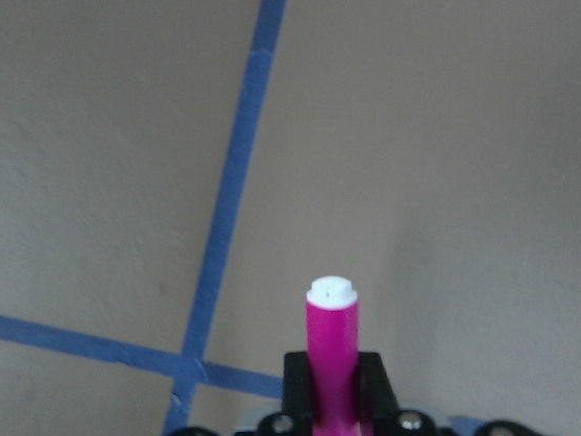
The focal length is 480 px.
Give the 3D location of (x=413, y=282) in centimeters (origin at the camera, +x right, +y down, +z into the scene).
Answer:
(5.3, 2.8, 20.9)

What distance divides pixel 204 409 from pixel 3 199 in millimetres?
120

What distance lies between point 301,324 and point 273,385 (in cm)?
3.0

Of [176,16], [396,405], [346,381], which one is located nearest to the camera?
[396,405]

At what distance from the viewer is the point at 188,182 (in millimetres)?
198

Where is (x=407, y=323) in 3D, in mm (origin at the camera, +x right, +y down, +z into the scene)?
(51, 46, 211)

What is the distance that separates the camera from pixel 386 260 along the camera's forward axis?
0.678ft

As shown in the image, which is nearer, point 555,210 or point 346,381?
point 346,381

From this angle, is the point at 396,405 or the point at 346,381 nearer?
the point at 396,405

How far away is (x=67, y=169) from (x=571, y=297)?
0.223 meters

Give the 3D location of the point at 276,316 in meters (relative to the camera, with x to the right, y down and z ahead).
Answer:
(-0.006, 0.042, 0.207)

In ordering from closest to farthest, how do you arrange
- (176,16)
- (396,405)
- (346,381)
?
(396,405), (346,381), (176,16)

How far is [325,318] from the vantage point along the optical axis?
5.45 inches

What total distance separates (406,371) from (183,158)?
0.133 metres

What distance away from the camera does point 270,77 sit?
0.638 feet

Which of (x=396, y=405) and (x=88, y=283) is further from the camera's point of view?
(x=88, y=283)

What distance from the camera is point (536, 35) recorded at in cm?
19.8

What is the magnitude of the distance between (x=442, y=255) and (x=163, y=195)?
0.397 feet

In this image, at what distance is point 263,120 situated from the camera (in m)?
0.197

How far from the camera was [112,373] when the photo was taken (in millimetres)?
206

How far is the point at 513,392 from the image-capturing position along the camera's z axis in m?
0.218

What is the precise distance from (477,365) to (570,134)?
109 mm

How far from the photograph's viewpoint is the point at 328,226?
204mm
